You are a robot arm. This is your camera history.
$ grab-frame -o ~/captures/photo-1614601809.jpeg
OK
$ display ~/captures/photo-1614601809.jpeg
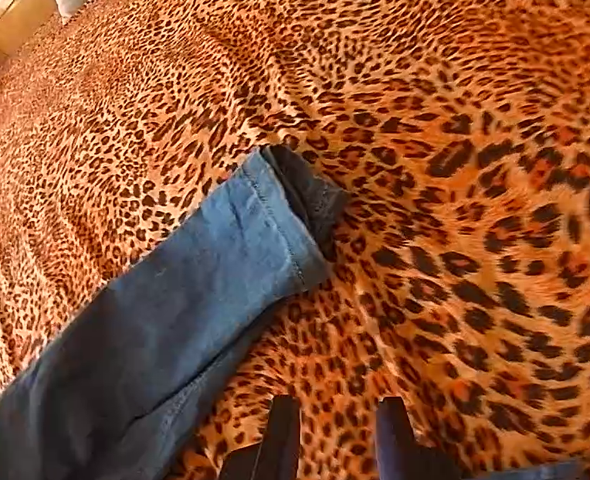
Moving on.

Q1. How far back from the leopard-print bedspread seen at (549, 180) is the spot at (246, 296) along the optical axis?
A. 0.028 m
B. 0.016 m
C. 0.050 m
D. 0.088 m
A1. C.

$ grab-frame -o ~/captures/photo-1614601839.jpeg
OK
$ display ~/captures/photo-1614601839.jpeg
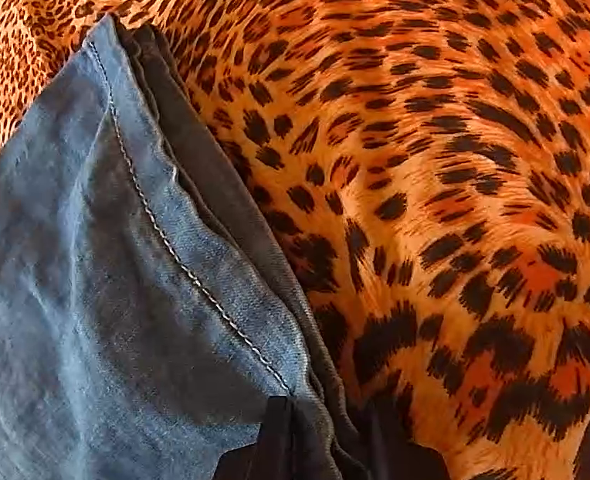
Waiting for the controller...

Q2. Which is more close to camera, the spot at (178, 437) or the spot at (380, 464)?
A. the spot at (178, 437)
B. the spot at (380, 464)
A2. B.

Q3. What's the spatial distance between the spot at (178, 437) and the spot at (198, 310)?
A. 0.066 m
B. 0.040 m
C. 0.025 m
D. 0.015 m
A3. B.

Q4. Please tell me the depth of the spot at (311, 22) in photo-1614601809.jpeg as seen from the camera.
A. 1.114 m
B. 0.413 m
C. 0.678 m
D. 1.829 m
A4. B.

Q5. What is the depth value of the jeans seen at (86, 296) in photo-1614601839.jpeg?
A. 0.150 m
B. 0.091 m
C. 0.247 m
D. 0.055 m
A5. A.

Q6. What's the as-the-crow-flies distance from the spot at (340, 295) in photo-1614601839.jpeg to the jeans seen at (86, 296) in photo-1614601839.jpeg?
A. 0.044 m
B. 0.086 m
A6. B.

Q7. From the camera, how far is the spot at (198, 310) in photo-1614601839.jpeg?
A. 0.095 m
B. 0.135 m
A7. B.

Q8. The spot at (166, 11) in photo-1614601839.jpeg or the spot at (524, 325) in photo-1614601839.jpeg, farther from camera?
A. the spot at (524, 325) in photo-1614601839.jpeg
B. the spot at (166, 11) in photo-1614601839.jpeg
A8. B.

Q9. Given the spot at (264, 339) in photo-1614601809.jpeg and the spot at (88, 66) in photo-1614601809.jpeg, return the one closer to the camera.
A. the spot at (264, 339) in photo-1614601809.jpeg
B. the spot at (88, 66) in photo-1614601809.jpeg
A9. A.

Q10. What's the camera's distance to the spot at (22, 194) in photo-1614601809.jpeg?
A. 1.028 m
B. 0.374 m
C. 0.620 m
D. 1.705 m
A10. C.

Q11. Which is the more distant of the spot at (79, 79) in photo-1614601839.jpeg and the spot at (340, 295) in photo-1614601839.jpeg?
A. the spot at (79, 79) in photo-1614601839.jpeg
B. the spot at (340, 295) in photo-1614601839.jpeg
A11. A.

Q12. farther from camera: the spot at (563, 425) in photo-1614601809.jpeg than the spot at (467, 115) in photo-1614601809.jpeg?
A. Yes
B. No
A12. B.

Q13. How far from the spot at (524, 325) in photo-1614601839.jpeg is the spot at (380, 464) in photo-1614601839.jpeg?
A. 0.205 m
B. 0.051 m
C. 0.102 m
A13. B.

